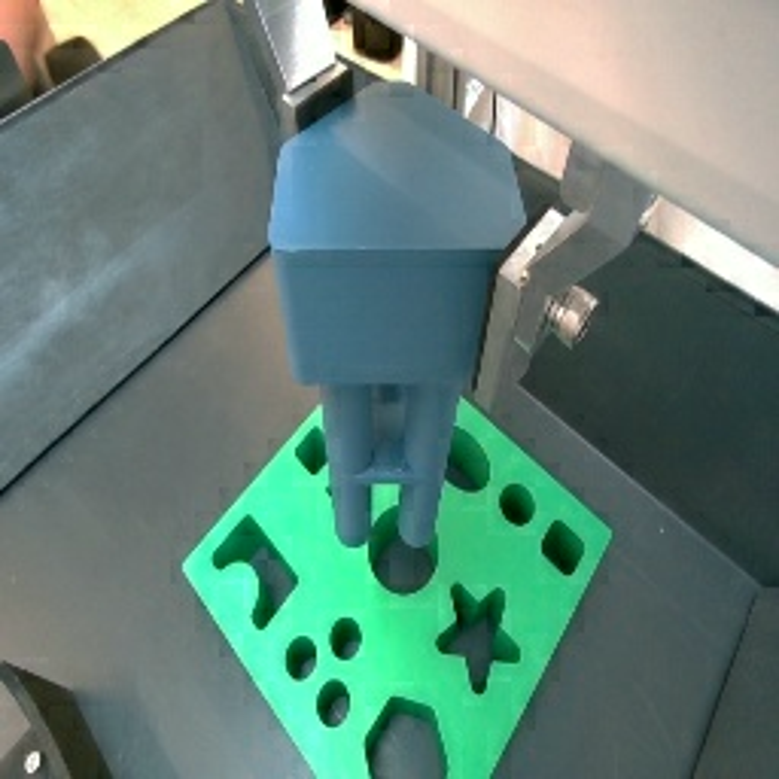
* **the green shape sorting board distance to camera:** 14 inches.
